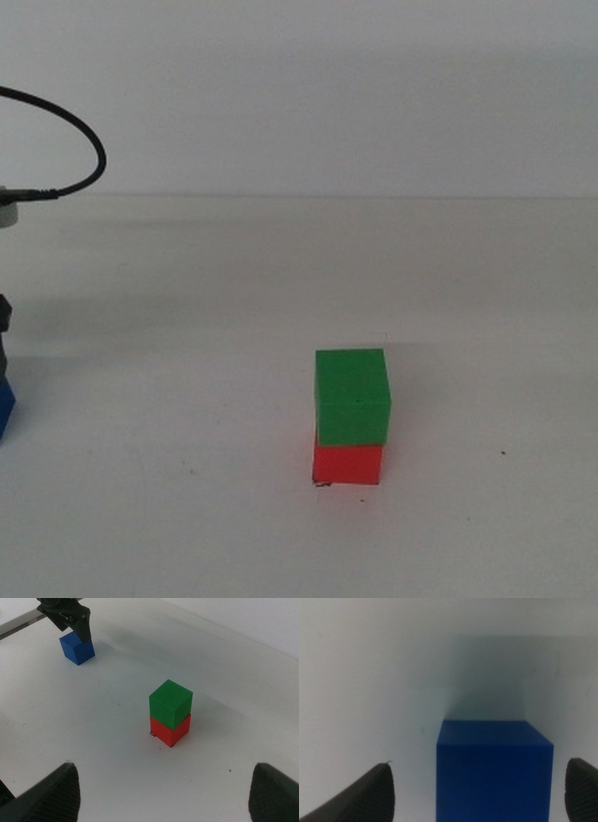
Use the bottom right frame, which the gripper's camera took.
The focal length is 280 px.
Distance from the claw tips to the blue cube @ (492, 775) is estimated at 0.8cm.
